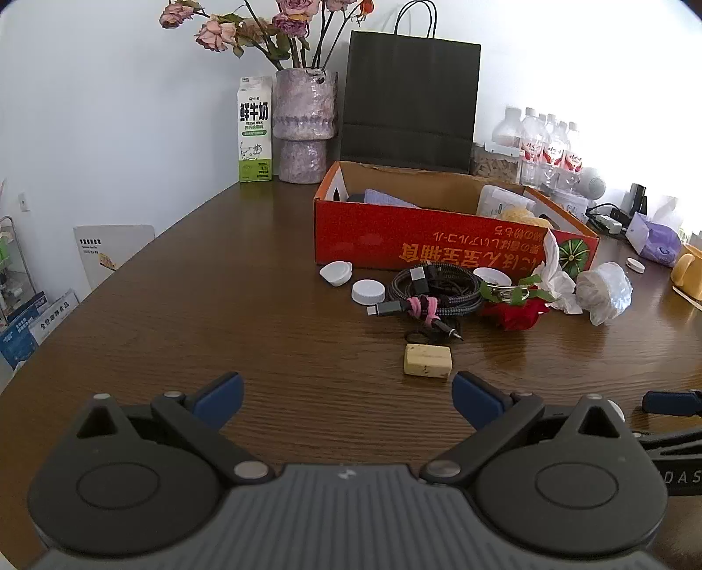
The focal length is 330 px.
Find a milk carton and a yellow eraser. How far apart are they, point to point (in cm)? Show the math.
Milk carton: pixel (254, 149), depth ≈ 62.3 cm
Yellow eraser: pixel (430, 361), depth ≈ 21.3 cm
Difference in the image plane ≈ 43.0 cm
Depth difference = 62.3 − 21.3 = 41.0 cm
Straight-line distance = √(difference in the image plane² + depth difference²) = √(43.0² + 41.0²) = 59.4 cm
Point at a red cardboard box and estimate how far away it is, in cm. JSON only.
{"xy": [371, 236], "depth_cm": 31.7}
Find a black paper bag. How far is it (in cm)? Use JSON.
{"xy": [410, 90], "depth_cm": 52.4}
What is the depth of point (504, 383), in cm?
21.1
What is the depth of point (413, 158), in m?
0.590
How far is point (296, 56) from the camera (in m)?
0.489
